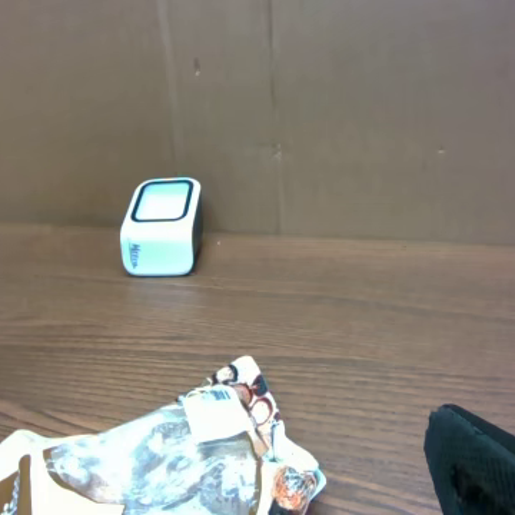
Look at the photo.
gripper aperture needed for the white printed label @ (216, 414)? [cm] To grasp the white printed label @ (216, 414), the gripper must open about 3.7 centimetres.
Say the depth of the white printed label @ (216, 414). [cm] Judging by eye, the white printed label @ (216, 414) is 30.9 centimetres from the camera.
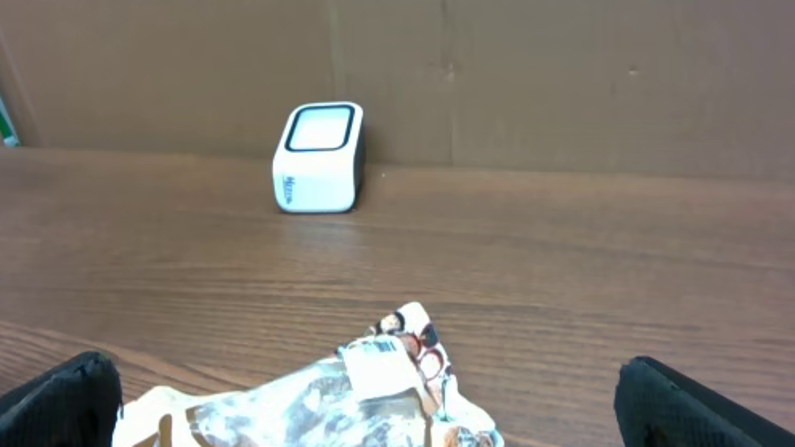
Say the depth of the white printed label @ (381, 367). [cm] Judging by eye, the white printed label @ (381, 367) is 30.9 centimetres from the camera.
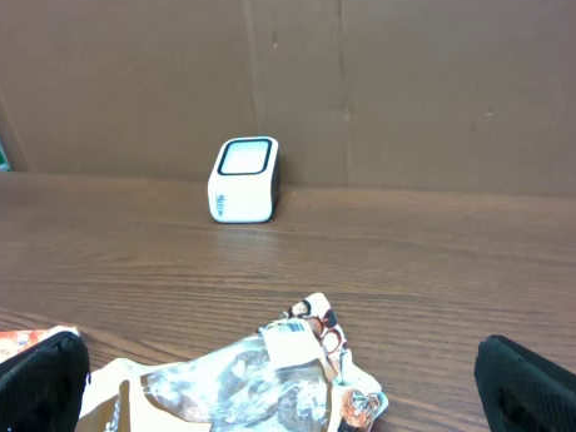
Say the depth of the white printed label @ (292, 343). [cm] Judging by eye, the white printed label @ (292, 343) is 30.9 centimetres from the camera.
